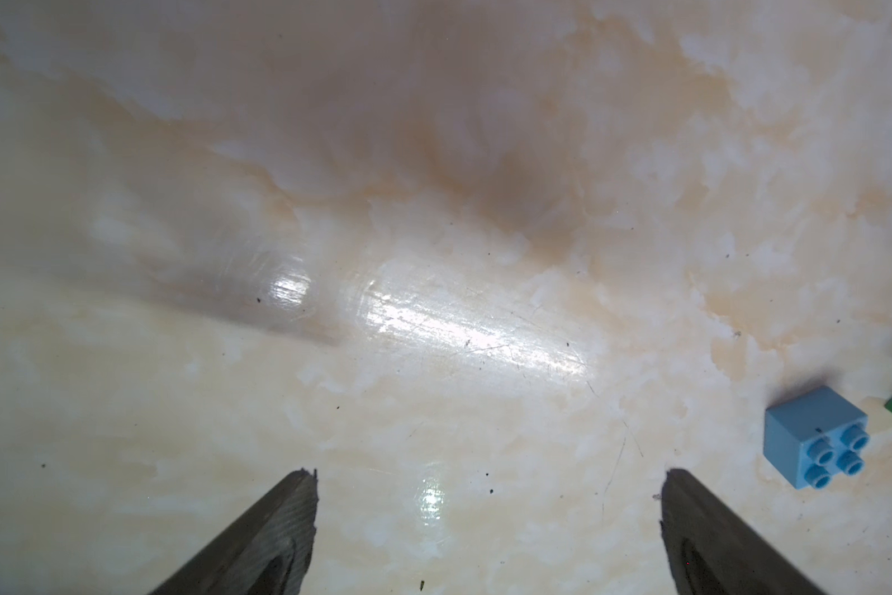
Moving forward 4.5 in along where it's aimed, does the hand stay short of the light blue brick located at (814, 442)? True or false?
False

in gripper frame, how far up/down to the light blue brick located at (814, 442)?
Down: 42 mm

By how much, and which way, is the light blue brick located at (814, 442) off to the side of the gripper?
Right: 143 mm

